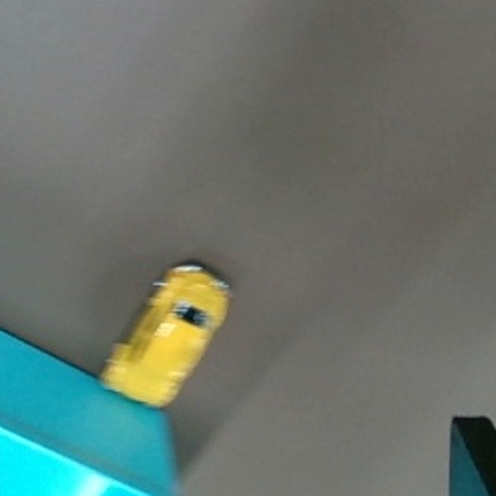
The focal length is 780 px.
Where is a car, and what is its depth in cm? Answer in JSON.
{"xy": [187, 308], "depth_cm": 50.6}
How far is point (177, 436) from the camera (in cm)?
56.6
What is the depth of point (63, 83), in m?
0.470
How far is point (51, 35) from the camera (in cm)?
46.0
